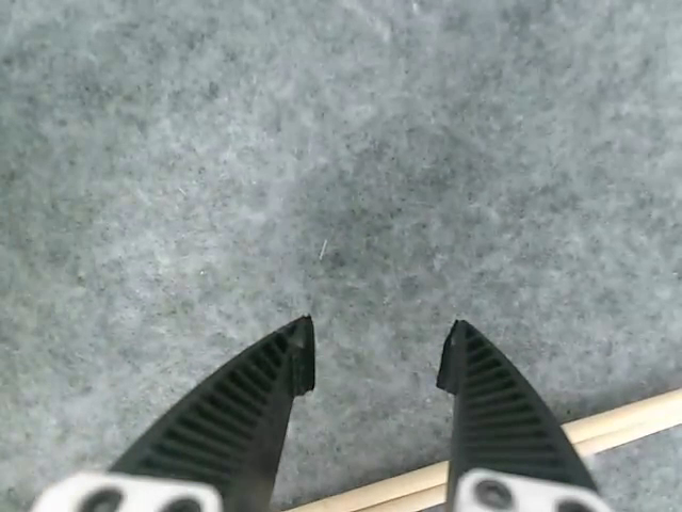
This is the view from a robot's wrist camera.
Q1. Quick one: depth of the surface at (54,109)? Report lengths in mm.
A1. around 142 millimetres

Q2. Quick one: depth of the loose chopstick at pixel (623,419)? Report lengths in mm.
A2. around 141 millimetres

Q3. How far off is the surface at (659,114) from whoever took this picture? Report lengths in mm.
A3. around 136 millimetres

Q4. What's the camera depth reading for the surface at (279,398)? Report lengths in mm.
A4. around 103 millimetres

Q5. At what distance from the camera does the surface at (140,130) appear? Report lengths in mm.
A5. around 140 millimetres

